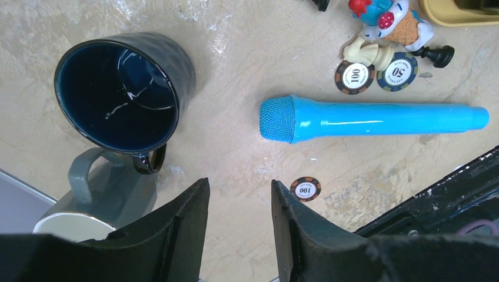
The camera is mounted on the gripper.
Which of the yellow tray at x=448, y=16 and the black mug at x=125, y=79 sits nearer to my fingertips? black mug
Straight-line distance, gripper fingertips to the blue microphone at x=298, y=120? [m] 0.109
